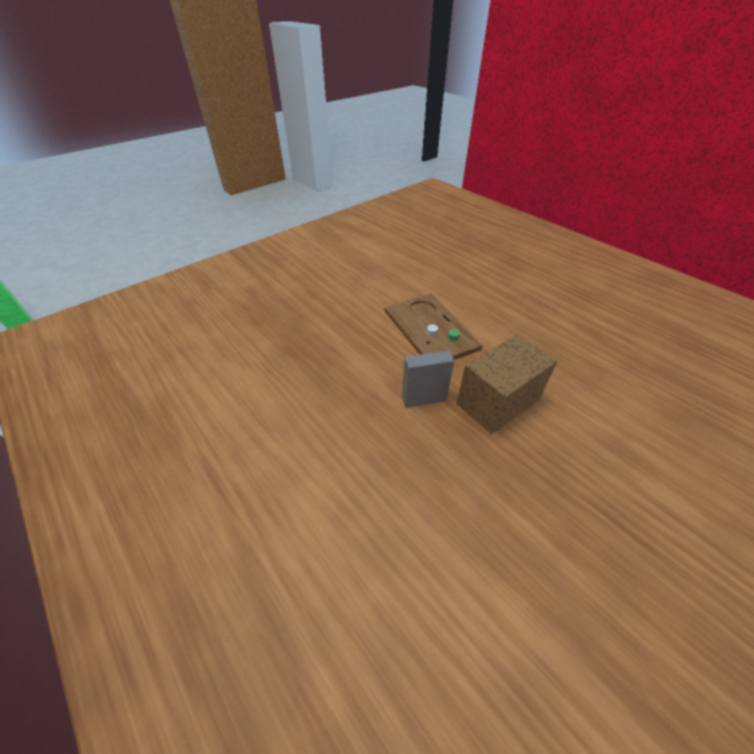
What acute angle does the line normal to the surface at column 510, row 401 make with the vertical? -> 89 degrees
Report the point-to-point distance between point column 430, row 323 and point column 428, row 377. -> 5.2 inches
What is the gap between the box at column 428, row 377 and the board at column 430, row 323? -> 1.4 inches
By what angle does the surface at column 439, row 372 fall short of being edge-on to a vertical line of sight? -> 0 degrees
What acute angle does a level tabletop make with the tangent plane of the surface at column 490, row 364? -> 0 degrees
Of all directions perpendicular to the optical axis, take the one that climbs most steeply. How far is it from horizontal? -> 43 degrees
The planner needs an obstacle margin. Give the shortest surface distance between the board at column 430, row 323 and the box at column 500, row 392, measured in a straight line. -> 1.7 inches
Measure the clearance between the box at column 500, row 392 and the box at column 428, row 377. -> 0.4 inches
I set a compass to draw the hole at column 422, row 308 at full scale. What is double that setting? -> 1.4 inches
